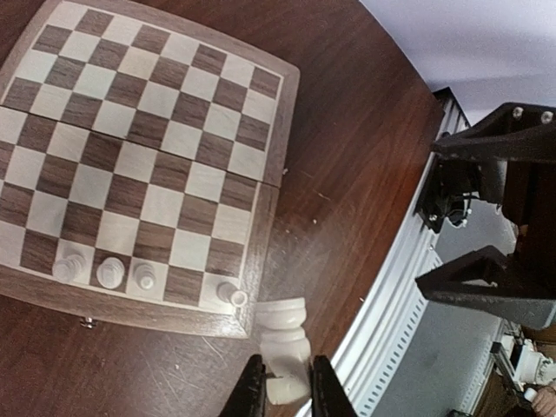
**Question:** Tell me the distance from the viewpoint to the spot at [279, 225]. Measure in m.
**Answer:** 0.300

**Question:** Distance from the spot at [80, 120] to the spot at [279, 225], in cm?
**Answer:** 21.3

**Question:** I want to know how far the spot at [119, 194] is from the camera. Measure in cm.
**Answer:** 20.3

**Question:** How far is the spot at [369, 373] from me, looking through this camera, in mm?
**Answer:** 347

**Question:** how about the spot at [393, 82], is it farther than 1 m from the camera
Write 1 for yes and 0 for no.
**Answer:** 0

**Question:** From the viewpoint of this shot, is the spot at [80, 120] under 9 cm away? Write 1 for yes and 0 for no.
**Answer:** 0

